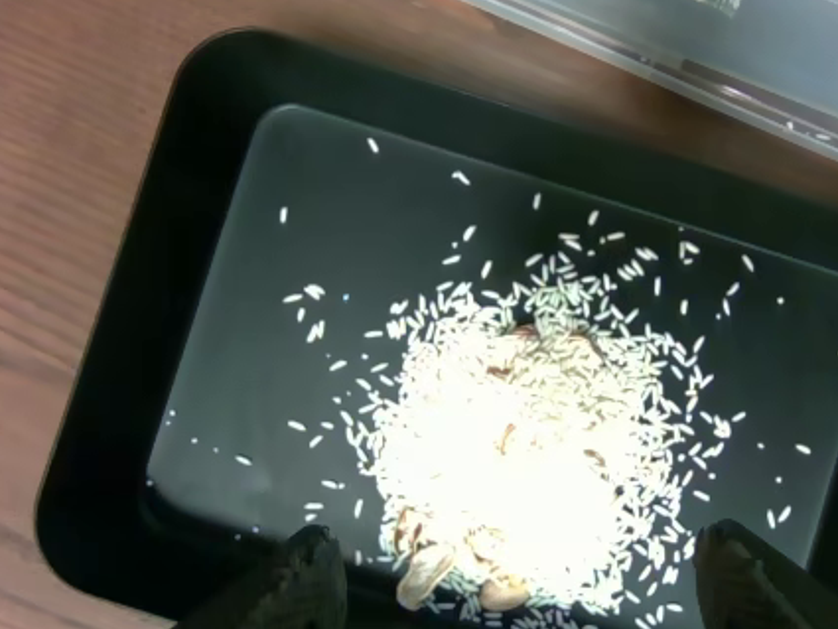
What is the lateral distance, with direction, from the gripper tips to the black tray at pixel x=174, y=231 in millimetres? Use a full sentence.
Taken left-right from the claw, the black tray at pixel x=174, y=231 is located 115 mm to the left.
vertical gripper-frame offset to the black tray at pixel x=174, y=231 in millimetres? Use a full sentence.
The vertical component of the black tray at pixel x=174, y=231's offset from the gripper axis, in the wrist image, is 7 mm up.
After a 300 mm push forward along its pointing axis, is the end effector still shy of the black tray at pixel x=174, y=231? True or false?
False
